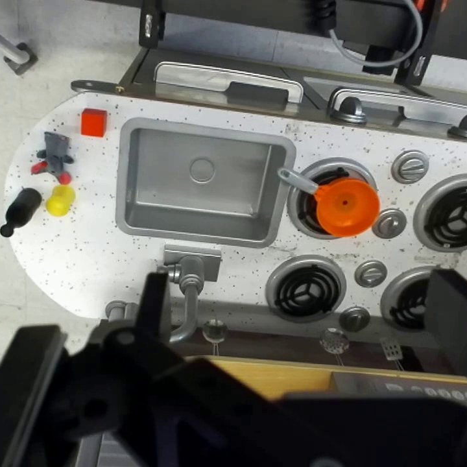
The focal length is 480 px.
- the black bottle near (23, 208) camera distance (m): 0.697
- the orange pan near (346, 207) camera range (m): 0.697
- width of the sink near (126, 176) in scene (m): 0.254
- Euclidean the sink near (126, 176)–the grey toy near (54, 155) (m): 0.105
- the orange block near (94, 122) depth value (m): 0.647
